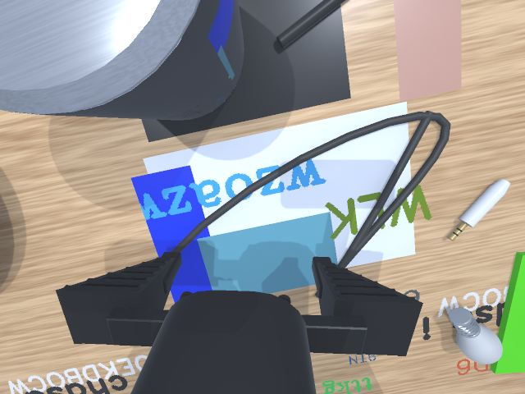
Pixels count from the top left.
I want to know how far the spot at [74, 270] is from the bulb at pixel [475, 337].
27.5 cm

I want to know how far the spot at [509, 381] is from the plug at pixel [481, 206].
16.5 cm

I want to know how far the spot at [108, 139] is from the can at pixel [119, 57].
12.9 cm

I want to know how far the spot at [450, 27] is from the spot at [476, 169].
8.5 cm

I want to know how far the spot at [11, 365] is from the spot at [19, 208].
12.9 cm

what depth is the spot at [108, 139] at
15.7 cm

